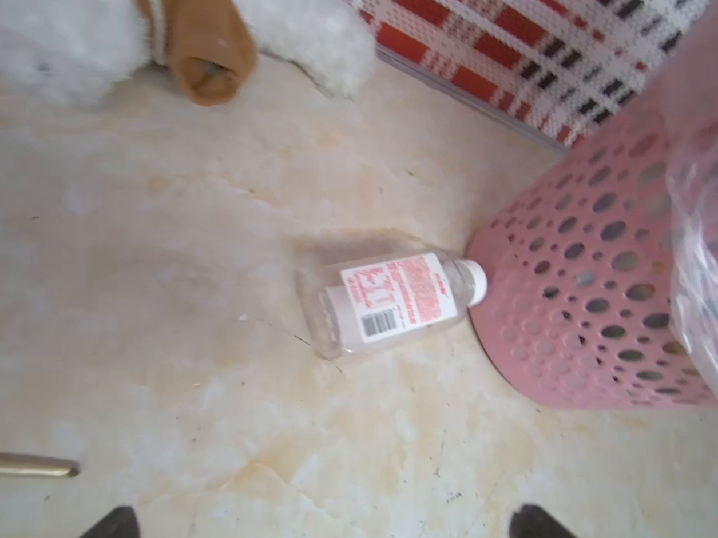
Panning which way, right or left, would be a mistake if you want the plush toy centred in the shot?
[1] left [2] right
[2] right

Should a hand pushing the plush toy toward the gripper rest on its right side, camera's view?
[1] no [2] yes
[1] no

